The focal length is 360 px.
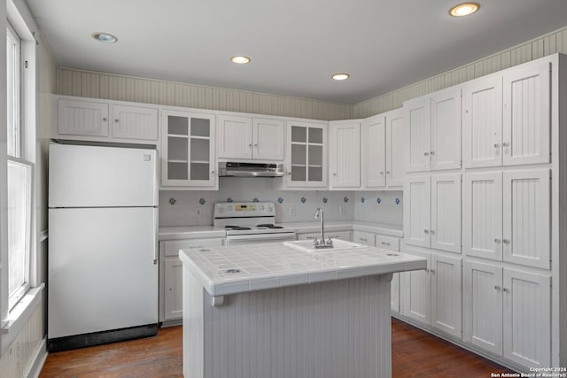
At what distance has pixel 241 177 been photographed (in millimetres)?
4281

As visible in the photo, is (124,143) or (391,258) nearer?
(391,258)

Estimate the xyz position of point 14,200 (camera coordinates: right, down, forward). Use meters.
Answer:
(-1.70, 0.07, 2.28)

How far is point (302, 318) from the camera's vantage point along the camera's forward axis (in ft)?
6.98

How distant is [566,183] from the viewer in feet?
7.79

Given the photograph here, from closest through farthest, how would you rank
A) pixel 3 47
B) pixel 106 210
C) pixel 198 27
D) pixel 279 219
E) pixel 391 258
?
pixel 3 47, pixel 391 258, pixel 198 27, pixel 106 210, pixel 279 219

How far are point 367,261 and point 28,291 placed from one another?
2.30 metres

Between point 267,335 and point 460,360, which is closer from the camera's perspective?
point 267,335

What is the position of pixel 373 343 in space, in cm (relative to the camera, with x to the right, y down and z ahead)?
(58, 100, 232)

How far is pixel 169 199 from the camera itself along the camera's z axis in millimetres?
3988

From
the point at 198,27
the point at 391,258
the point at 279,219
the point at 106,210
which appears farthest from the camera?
the point at 279,219

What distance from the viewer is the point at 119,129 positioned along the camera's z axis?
11.5 feet

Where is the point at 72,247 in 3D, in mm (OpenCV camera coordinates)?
(-1762, 487, 3002)

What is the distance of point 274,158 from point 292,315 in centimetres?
237

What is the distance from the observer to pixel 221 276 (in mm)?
1764

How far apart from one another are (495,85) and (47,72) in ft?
11.8

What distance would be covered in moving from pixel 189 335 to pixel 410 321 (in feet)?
7.55

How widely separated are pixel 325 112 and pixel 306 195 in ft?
3.79

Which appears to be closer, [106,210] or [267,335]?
[267,335]

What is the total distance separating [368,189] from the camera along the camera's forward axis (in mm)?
4297

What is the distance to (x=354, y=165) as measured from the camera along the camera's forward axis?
4.39 metres

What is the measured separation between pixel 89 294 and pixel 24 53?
192 cm

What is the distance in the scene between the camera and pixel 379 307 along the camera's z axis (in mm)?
2332
